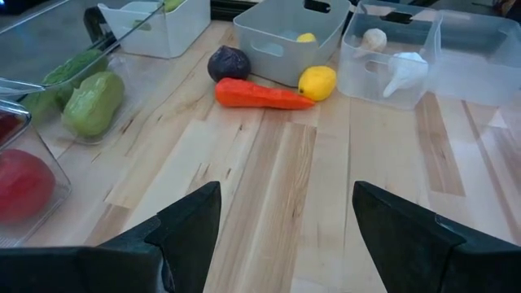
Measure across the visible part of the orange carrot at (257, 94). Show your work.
Actual size ≈ 13.9 cm
Edge pixels: (214, 90), (312, 100)
Size in pixels = √((312 − 214)² + (100 − 90)²) = 99 px
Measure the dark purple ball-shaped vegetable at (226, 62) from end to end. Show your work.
Actual size ≈ 6.3 cm
Edge pixels: (208, 64), (249, 61)
Size in pixels = √((249 − 208)² + (64 − 61)²) = 41 px
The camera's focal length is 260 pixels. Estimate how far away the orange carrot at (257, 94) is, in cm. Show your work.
Depth = focal length × actual size ÷ size in pixels = 260 × 13.9 ÷ 99 = 36.5 cm
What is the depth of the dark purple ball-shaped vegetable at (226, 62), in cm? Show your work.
Depth = focal length × actual size ÷ size in pixels = 260 × 6.3 ÷ 41 = 40.0 cm
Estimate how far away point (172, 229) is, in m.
0.067
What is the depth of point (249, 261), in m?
0.247
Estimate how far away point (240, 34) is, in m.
0.404
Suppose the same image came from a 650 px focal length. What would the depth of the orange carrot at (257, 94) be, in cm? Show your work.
Depth = focal length × actual size ÷ size in pixels = 650 × 13.9 ÷ 99 = 91.3 cm
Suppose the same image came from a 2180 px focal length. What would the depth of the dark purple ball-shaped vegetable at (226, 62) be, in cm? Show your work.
Depth = focal length × actual size ÷ size in pixels = 2180 × 6.3 ÷ 41 = 335.0 cm
